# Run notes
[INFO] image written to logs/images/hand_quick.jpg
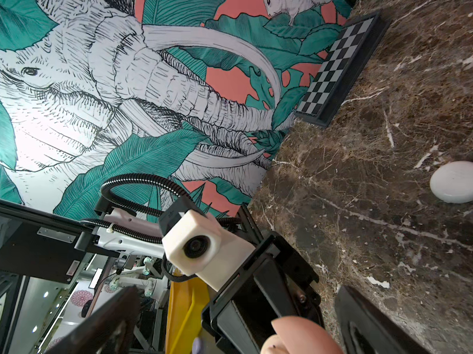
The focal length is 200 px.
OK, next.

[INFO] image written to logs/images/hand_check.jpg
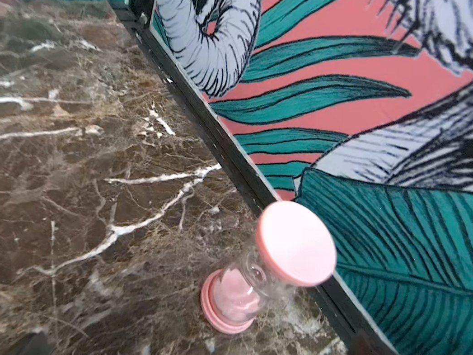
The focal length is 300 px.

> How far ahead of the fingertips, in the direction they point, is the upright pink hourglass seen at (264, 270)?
0.06m.
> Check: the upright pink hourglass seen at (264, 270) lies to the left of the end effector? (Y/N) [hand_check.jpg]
N.
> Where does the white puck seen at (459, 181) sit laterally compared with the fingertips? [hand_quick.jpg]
Right by 0.27m.
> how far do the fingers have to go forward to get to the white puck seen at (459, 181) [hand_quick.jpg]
0.15m.
